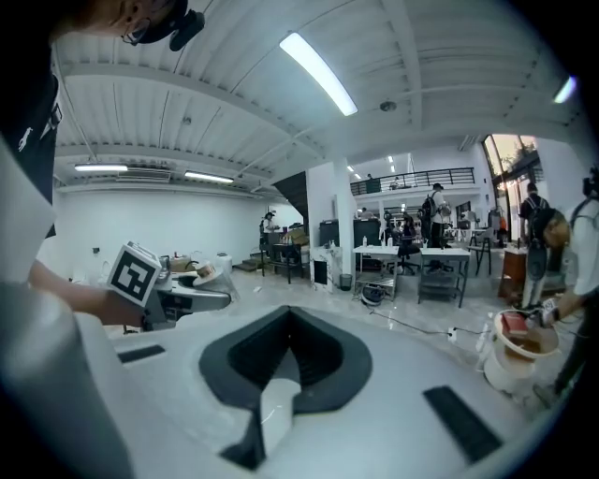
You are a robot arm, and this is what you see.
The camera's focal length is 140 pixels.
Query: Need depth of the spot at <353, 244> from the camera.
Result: 8.5 feet
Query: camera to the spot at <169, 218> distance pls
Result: 9.9 feet
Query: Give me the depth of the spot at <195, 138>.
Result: 6.0 feet
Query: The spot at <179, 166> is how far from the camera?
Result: 8.2 feet
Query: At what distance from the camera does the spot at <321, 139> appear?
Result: 7.8 feet
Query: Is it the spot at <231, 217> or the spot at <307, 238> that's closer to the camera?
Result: the spot at <307, 238>
